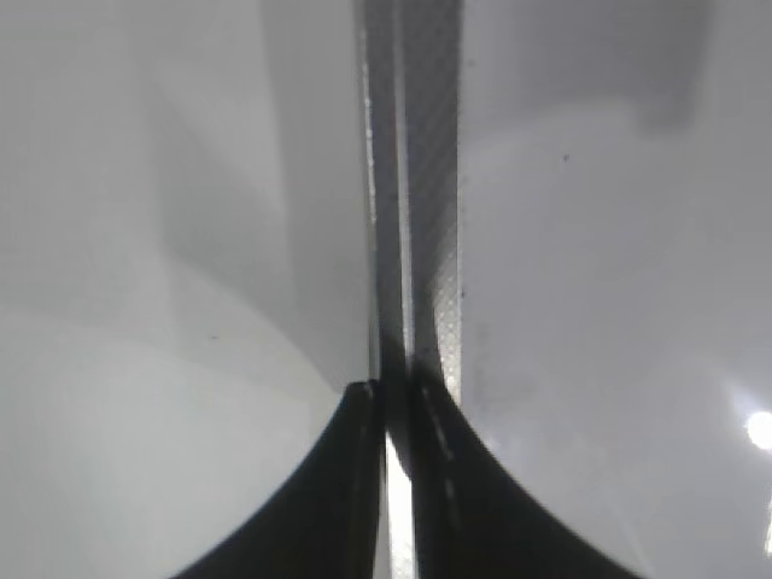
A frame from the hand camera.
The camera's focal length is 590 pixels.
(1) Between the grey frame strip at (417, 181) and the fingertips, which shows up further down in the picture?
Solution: the fingertips
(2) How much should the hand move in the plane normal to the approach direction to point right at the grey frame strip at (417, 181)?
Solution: right by 0.3 centimetres, up by 5.2 centimetres
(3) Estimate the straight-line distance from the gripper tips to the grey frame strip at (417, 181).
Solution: 5.3 centimetres
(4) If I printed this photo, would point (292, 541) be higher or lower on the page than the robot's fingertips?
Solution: lower
